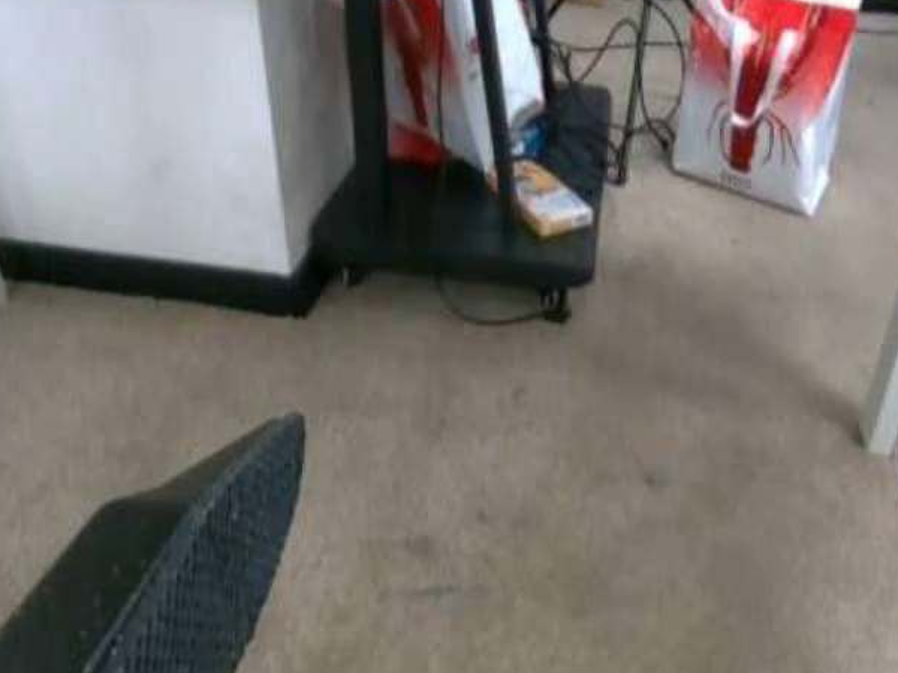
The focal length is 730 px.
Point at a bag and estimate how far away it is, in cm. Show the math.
Location: (773, 35)
Opposite edges: (688, 71), (842, 98)
Apparent size = sqrt((842 - 688)^2 + (98 - 71)^2) = 156 px
Actual size ≈ 28.3 cm
Depth = focal length * actual size / apparent size = 730 * 28.3 / 156 = 132.4 cm
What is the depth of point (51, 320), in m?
0.997
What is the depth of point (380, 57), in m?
1.005
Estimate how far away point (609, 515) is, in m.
0.818
